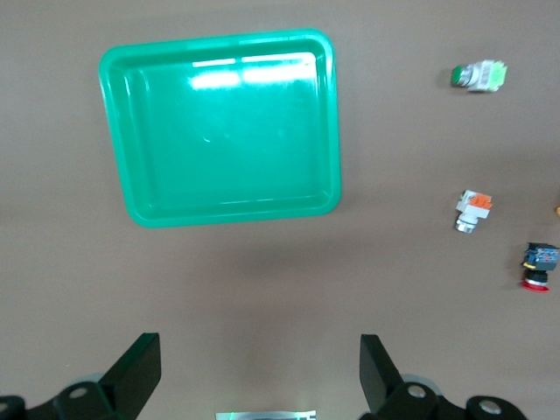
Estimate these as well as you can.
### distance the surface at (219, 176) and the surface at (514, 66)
About 469 mm.

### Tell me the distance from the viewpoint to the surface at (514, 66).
About 491 mm.

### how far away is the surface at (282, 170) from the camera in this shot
About 533 mm.

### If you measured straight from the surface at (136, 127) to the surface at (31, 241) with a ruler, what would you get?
About 277 mm.

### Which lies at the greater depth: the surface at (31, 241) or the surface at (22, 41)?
The surface at (31, 241).

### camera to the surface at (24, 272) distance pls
About 586 mm.

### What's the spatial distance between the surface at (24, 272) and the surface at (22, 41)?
About 373 mm.

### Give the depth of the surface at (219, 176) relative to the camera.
About 537 mm.

